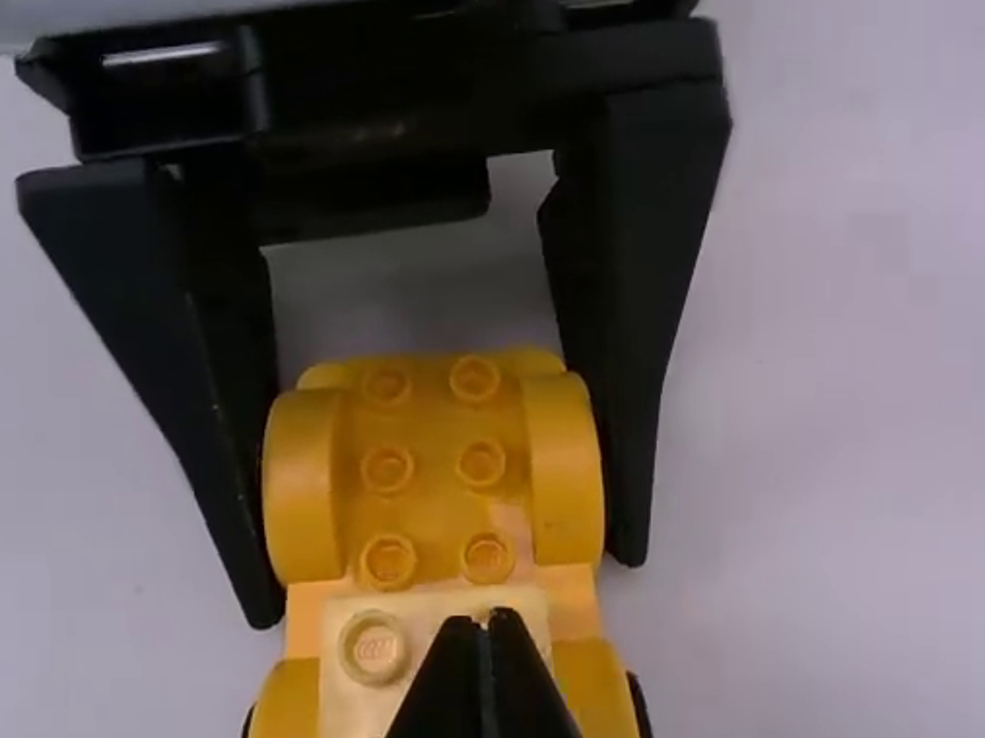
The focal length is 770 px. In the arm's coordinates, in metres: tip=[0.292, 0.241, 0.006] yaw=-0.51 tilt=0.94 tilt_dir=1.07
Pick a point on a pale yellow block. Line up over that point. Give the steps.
Pale yellow block: at (372, 680)
Spot straight below the gripper: (486, 692)
Error right in the picture ≈ -0.015 m
Error up in the picture ≈ -0.002 m
Picture right, in the arm's axes = (cos(yaw), sin(yaw)) = (cos(-0.51), sin(-0.51)) = (0.873, -0.488)
Picture up, in the arm's axes = (-sin(yaw), cos(yaw)) = (0.488, 0.873)
Move = error right × picture right + error up × picture up = -0.015 × (0.873, -0.488) + (-0.002) × (0.488, 0.873) = (-0.014, 0.006) m
Goal = tip + move = (0.292, 0.241) + (-0.014, 0.006) = (0.278, 0.247) m
Distance to move = √((-0.014)² + 0.006²) = 0.015 m
Lined up before the move (within 0.02 m)? 0.015 < 0.02, so yes
